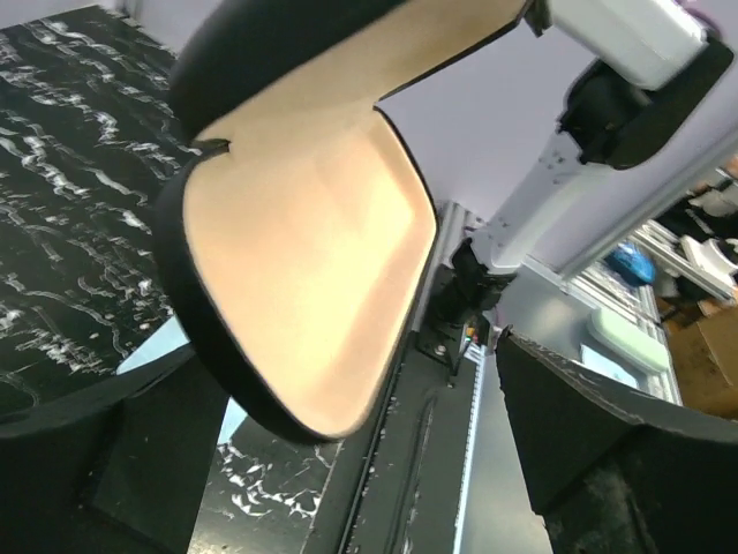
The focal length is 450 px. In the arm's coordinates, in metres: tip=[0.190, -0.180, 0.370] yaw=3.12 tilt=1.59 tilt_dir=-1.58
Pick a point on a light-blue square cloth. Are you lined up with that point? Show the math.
Light-blue square cloth: at (170, 337)
Spot straight below the gripper: (192, 549)
Gap right in the picture: about -0.077 m
Gap up in the picture: about 0.199 m
Picture right, in the arm's axes = (cos(yaw), sin(yaw)) = (cos(3.12), sin(3.12)) = (-1.000, 0.022)
Picture up, in the arm's axes = (-sin(yaw), cos(yaw)) = (-0.022, -1.000)
Move = gap right * picture right + gap up * picture up = -0.077 * (-1.000, 0.022) + 0.199 * (-0.022, -1.000) = (0.073, -0.201) m
Goal = tip + move = (0.190, -0.180) + (0.073, -0.201) = (0.263, -0.381) m
Length of the move = sqrt(0.073^2 + (-0.201)^2) = 0.214 m
Lined up (within 0.02 m)? 0.214 >= 0.02, so no
